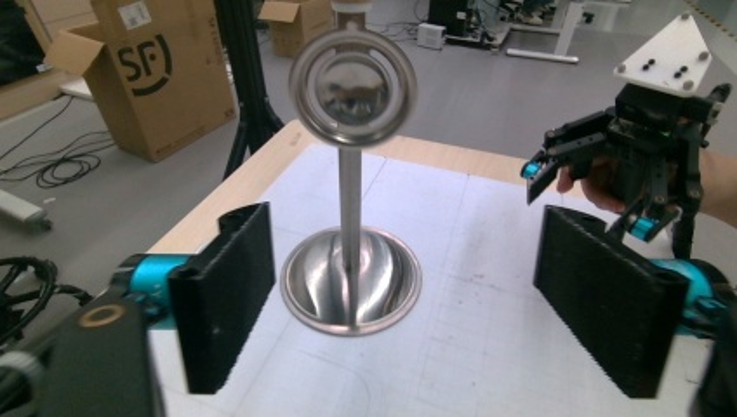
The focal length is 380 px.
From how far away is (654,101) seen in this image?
0.293m

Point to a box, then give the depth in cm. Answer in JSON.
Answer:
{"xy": [143, 73], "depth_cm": 147.8}

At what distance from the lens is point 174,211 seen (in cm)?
142.3

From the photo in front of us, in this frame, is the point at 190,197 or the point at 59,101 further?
the point at 59,101

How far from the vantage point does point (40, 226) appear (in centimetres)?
132.4

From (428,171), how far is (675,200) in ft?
1.024

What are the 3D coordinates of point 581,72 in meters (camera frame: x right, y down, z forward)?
(1.539, -0.990, 2.712)

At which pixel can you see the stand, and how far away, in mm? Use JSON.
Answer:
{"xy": [350, 278], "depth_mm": 391}

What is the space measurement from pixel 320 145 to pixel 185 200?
3.545 feet

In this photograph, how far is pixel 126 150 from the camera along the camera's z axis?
1720mm

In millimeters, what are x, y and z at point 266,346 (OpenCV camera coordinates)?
(-92, 124, 339)

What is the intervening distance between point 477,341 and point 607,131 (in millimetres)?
219

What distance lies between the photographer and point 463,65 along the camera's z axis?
9.036ft

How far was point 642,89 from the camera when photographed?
0.297m

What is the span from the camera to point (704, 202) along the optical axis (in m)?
0.351

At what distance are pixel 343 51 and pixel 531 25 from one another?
4006 millimetres

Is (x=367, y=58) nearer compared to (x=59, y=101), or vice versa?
(x=367, y=58)

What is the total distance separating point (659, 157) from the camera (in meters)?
0.296

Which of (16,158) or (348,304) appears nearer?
(348,304)
